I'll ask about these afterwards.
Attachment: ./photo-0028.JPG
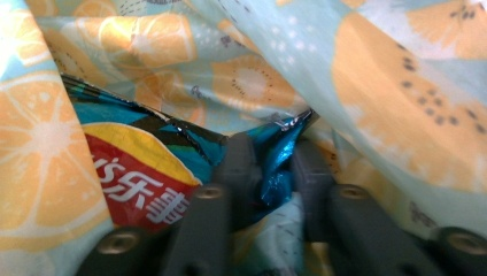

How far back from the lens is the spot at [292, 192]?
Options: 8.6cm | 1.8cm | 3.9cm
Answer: 8.6cm
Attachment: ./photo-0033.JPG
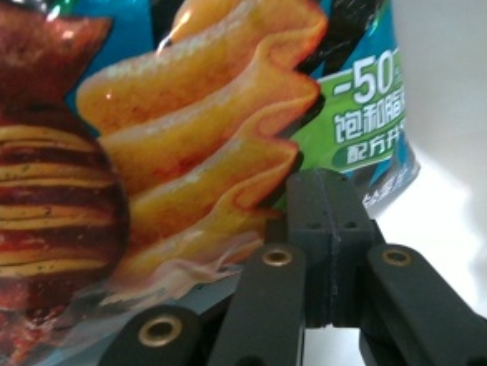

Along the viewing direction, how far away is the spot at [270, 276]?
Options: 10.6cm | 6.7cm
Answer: 6.7cm
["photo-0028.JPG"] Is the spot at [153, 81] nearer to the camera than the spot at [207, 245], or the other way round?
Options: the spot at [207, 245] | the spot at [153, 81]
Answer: the spot at [207, 245]
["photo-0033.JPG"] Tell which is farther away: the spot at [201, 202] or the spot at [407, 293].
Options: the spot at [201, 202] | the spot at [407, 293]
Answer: the spot at [201, 202]
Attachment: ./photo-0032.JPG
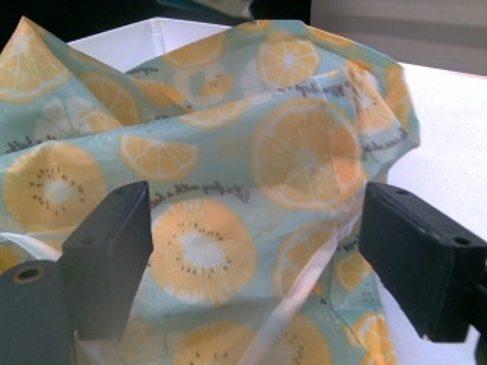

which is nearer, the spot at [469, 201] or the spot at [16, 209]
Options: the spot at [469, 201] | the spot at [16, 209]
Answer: the spot at [16, 209]
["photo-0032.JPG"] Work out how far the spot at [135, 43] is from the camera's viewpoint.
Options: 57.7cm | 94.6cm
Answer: 57.7cm
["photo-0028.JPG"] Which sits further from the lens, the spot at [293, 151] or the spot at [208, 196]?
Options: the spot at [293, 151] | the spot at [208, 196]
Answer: the spot at [293, 151]
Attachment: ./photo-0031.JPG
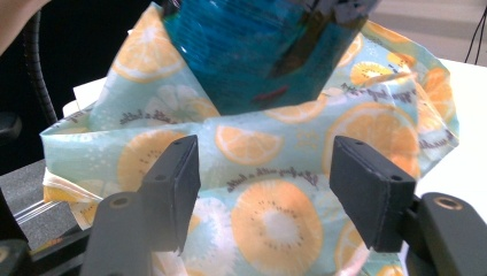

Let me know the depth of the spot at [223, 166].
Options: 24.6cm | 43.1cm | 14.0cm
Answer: 14.0cm
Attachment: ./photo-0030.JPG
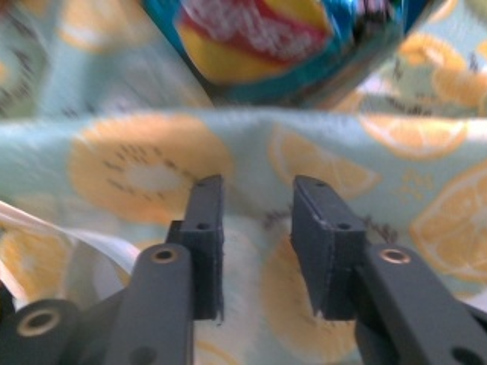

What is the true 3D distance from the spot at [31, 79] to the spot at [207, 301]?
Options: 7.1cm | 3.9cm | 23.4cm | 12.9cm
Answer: 12.9cm
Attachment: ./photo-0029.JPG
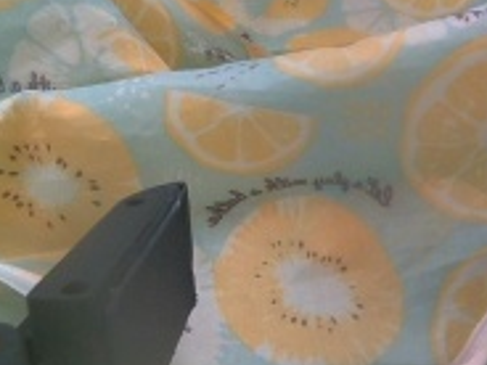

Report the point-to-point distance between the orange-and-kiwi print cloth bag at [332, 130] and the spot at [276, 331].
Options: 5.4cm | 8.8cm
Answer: 5.4cm
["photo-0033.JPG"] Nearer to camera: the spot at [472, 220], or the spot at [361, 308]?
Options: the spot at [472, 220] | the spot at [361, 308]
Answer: the spot at [361, 308]
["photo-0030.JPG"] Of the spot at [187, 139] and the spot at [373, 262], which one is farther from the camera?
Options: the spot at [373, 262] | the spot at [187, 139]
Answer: the spot at [187, 139]
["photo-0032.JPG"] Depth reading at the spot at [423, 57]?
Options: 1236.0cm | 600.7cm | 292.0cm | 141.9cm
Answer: 141.9cm
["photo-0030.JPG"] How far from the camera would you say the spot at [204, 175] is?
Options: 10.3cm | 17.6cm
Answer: 10.3cm
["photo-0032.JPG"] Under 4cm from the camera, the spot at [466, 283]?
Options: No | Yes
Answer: No
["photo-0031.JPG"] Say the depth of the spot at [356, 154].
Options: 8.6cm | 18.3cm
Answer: 8.6cm
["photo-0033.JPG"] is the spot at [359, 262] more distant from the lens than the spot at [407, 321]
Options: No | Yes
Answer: Yes
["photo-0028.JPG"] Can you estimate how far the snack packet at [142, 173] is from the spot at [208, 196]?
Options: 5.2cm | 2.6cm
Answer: 2.6cm
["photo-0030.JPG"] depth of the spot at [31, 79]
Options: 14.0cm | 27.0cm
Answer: 14.0cm
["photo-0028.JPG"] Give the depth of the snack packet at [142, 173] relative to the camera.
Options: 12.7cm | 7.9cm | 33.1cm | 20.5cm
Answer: 7.9cm
